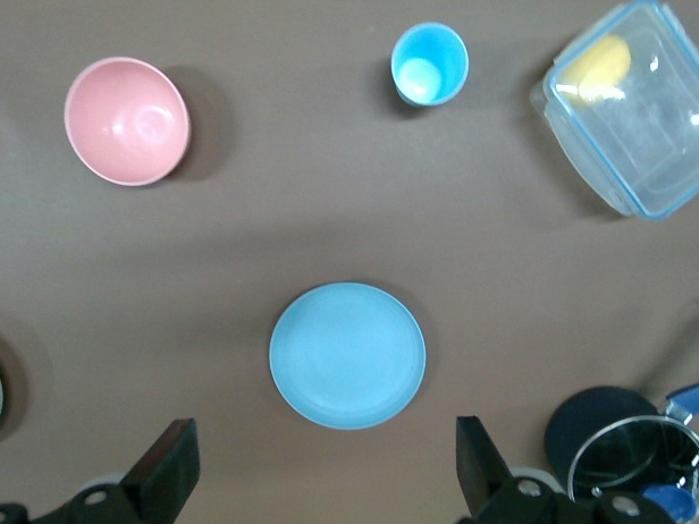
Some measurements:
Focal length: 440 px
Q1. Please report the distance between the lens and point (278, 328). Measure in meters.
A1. Maybe 0.572 m.

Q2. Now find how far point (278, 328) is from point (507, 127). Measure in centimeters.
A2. Around 37.8 cm.

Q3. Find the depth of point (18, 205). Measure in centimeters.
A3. Around 56.3 cm.

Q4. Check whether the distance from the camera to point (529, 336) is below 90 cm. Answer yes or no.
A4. yes

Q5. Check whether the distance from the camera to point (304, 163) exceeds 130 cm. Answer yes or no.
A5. no

